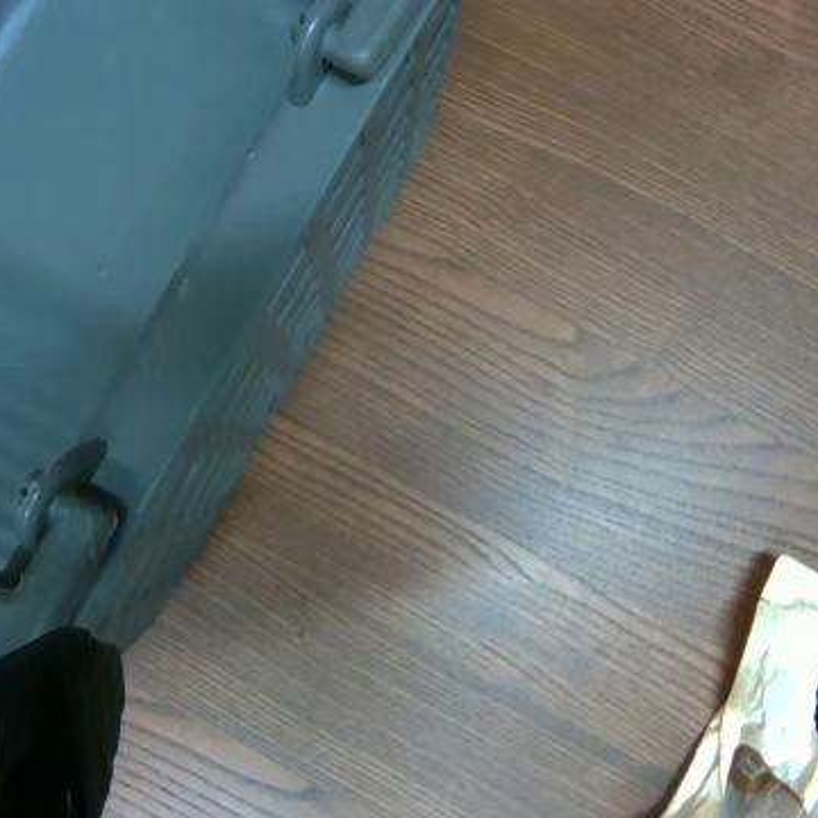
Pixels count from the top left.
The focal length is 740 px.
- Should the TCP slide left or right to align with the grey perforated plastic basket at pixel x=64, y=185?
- Left
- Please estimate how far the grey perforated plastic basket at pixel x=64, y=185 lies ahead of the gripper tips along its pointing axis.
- Roughly 34.3 cm
